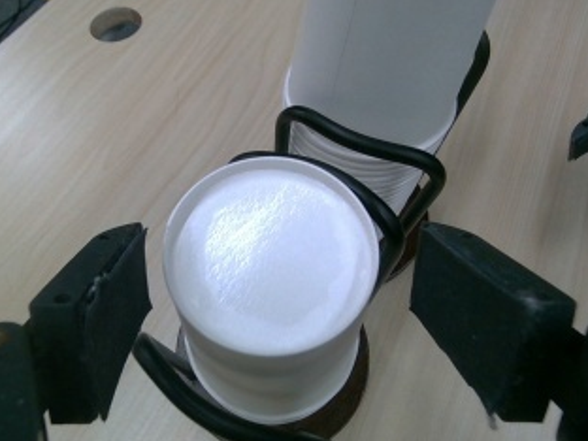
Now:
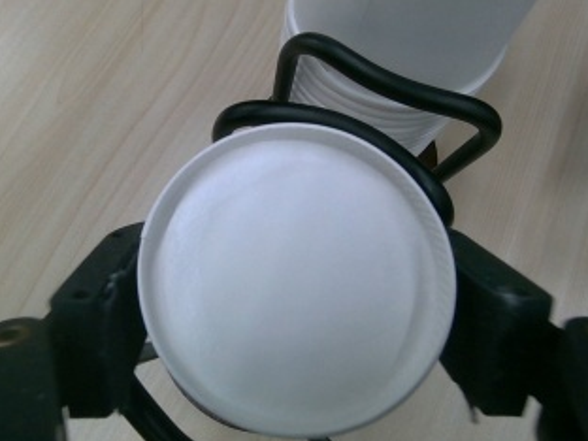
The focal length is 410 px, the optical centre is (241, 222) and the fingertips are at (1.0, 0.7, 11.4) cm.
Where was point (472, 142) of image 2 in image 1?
[427, 186]
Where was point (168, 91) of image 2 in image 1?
[195, 158]
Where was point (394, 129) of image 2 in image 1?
[370, 178]
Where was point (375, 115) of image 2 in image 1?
[353, 167]
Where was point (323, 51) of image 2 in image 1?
[306, 118]
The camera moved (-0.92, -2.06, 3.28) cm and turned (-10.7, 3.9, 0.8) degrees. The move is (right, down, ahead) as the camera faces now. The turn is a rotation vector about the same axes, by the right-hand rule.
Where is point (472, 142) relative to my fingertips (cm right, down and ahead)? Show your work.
Match in image 1: (427, 186)
Lens distortion: small
With the camera's turn undone = (427, 186) rotated by (10.7, -3.9, -0.8) degrees = (399, 106)
Disparity in x = 399 - 472 = -73 px
Pixels from centre = 399 - 241 = 158 px
Depth = (focal length * move right - pixels from centre * move ahead) / disparity = (410 * (-0.92) - 158 * 3.28) / (-73) = (-377.2 - 518.24) / (-73) = -895.44 / (-73) = 12.3 cm
Right of the camera = (x - centre x) * depth / focal length = (472 - 241) * 12.3 / 410 = 6.9 cm
Down from the camera = (y - centre y) * depth / focal length = (142 - 222) * 12.3 / 410 = -2.4 cm
From the fingertips = (right, down, depth) - fingertips = (6.9, -2.4, 12.3) - (1.0, 0.7, 11.4) = (5.9, -3.1, 0.9) cm
Between the fingers? no
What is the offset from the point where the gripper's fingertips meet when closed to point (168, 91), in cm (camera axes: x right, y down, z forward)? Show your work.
Match in image 1: (195, 158)
Lens distortion: small
With the camera's turn undone = (195, 158) rotated by (10.7, -3.9, -0.8) degrees = (162, 76)
Disparity in y = 76 - 91 = -15 px
Pixels from centre = 76 - 222 = -146 px
Depth = (focal length * move down - pixels from centre * move ahead) / disparity = (410 * (-2.06) - (-146) * 3.28) / (-15) = (-844.6 - (-478.88)) / (-15) = -365.72 / (-15) = 24.4 cm
Right of the camera = (x - centre x) * depth / focal length = (168 - 241) * 24.4 / 410 = -4.3 cm
Down from the camera = (y - centre y) * depth / focal length = (91 - 222) * 24.4 / 410 = -7.8 cm
From the fingertips = (right, down, depth) - fingertips = (-4.3, -7.8, 24.4) - (1.0, 0.7, 11.4) = (-5.3, -8.5, 13.0) cm
Between the fingers? no
